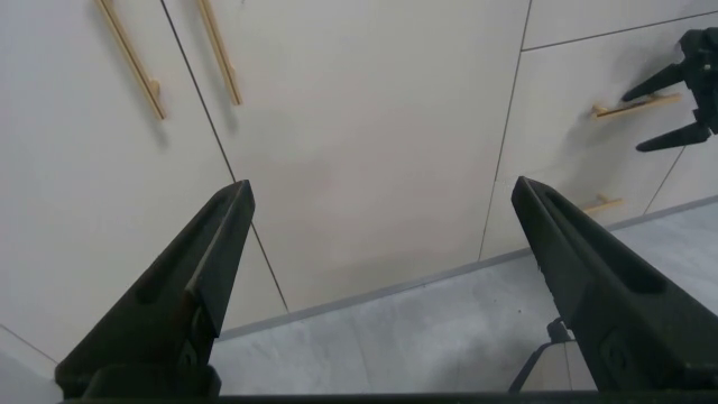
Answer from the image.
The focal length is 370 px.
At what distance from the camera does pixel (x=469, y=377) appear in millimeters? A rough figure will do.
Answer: 707 millimeters
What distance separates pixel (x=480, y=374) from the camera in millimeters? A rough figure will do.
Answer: 709 millimeters
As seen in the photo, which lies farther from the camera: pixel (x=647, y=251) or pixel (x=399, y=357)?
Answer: pixel (x=647, y=251)
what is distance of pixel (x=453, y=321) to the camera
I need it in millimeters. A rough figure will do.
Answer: 785 millimeters
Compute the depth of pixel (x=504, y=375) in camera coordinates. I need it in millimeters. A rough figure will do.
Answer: 704 millimeters
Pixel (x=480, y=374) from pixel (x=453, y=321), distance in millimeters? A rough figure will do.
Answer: 115 millimeters
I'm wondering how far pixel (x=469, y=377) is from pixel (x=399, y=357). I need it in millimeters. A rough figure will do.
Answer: 139 millimeters
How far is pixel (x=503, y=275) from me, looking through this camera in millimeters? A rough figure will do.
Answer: 851 millimeters
